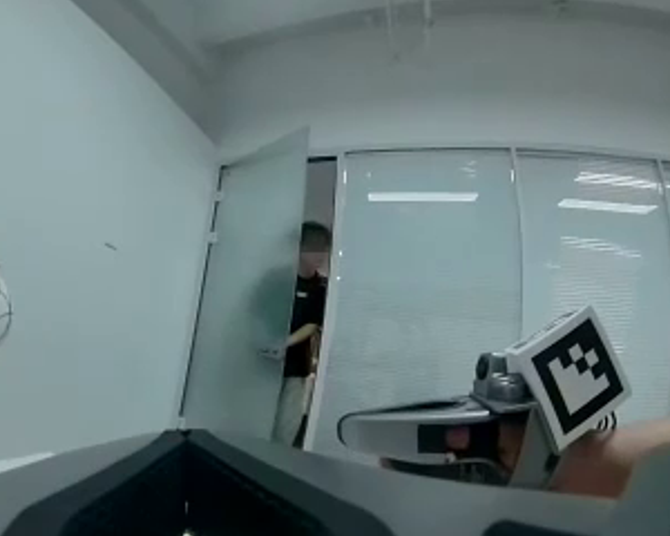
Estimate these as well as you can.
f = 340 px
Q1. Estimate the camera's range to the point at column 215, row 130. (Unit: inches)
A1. Roughly 100.3 inches.

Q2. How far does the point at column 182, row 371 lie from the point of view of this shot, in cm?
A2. 212.7 centimetres.

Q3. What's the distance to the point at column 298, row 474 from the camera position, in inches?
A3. 3.1 inches, roughly.

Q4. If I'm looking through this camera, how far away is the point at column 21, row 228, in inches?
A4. 35.9 inches or so.

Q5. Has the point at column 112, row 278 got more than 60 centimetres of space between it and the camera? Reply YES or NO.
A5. YES

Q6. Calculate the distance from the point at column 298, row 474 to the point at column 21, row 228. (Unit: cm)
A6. About 145.5 centimetres apart.

